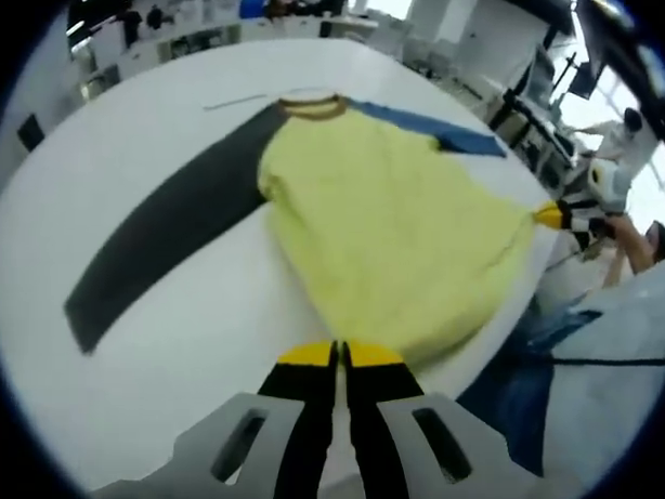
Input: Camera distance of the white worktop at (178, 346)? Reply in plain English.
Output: That's 6.4 inches.
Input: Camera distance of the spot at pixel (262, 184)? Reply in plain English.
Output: Roughly 10.0 inches.
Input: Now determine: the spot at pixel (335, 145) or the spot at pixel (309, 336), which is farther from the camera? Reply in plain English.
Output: That's the spot at pixel (335, 145).
